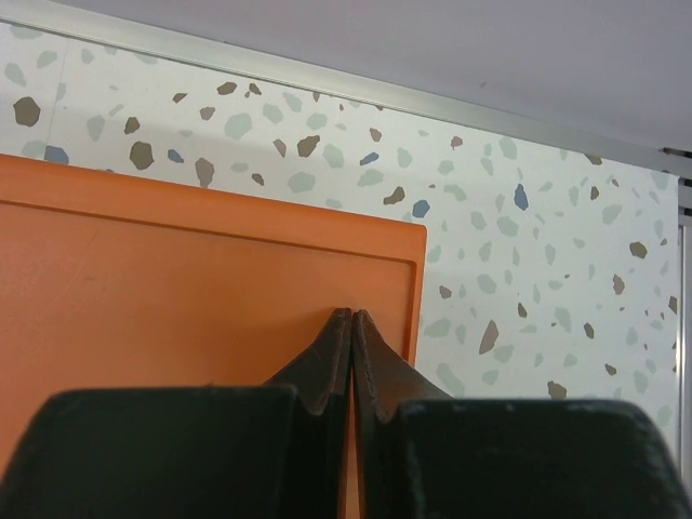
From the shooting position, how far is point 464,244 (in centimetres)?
32.9

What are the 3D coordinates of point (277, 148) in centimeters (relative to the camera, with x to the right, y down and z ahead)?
(-5.5, -8.3, 30.1)

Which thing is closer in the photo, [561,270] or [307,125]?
[307,125]

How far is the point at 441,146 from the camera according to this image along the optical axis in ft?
1.09

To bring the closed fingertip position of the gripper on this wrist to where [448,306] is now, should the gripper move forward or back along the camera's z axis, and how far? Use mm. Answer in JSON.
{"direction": "forward", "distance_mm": 172}

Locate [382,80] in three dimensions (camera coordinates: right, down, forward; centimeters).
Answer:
(2.2, -14.7, 33.7)

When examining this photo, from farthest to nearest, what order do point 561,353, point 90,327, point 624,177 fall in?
1. point 624,177
2. point 561,353
3. point 90,327

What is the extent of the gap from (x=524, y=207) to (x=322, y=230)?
0.25 m

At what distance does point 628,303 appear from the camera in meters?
0.36

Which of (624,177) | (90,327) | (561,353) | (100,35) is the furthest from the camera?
(624,177)

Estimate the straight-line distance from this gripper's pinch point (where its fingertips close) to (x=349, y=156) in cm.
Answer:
19.1

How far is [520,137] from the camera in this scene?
0.35 metres

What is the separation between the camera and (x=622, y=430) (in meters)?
0.03

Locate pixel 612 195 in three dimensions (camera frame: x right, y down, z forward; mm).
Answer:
(226, -62, 370)

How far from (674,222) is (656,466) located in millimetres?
449

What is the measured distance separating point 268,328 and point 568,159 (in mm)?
323

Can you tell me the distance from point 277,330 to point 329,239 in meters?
0.04

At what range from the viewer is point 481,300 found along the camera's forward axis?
1.079 ft

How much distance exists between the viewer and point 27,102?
0.26 meters

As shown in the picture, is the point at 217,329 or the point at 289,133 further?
the point at 289,133

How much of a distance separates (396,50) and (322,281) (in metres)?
0.23

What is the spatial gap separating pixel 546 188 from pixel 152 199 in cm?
31.5

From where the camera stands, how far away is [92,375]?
132 mm

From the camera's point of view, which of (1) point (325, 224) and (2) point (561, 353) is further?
(2) point (561, 353)

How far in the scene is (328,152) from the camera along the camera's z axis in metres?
0.31

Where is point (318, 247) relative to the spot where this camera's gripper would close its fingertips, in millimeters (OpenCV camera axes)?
(-11, -25, 1)

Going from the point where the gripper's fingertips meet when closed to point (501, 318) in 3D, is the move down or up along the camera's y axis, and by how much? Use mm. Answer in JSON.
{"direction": "down", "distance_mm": 23}
